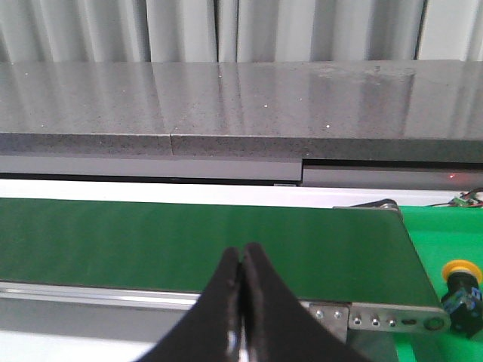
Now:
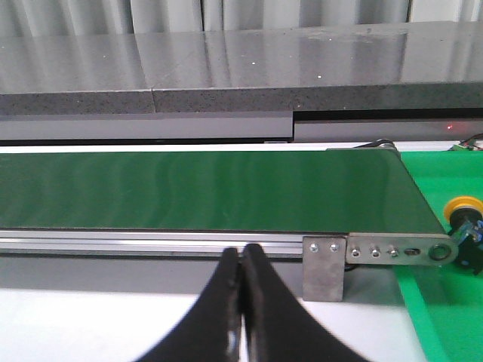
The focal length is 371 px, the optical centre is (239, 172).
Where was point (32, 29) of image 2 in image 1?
[53, 55]
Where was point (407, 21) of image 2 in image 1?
[415, 58]
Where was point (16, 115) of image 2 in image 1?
[42, 153]
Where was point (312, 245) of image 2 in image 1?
[318, 312]
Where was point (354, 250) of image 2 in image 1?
[356, 318]
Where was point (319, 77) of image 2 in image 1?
[327, 126]
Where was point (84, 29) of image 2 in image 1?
[104, 57]
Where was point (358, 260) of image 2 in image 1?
[360, 327]
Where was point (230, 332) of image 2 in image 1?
on the gripper
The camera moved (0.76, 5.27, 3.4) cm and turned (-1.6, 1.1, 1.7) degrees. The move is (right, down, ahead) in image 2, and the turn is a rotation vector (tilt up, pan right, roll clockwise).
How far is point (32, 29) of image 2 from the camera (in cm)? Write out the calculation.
In image 1: (53, 55)
Lens distortion: small
Without the rotation = (53, 55) rotated by (1.6, -1.1, -1.7) degrees = (39, 48)
Parallax in y = 48 - 29 = 19 px
Pixels from centre = 48 - 172 = -124 px
Depth = (focal length × move down - pixels from centre × move ahead) / parallax = (371 × 5.27 - (-124) × 3.4) / 19 = (1955.17 - (-421.6)) / 19 = 2376.77 / 19 = 125.1 cm
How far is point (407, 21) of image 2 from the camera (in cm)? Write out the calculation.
In image 1: (415, 58)
Lens distortion: small
Without the rotation = (415, 58) rotated by (1.6, -1.1, -1.7) degrees = (404, 43)
Parallax in y = 43 - 21 = 22 px
Pixels from centre = 43 - 172 = -129 px
Depth = (focal length × move down - pixels from centre × move ahead) / parallax = (371 × 5.27 - (-129) × 3.4) / 22 = (1955.17 - (-438.6)) / 22 = 2393.77 / 22 = 108.8 cm
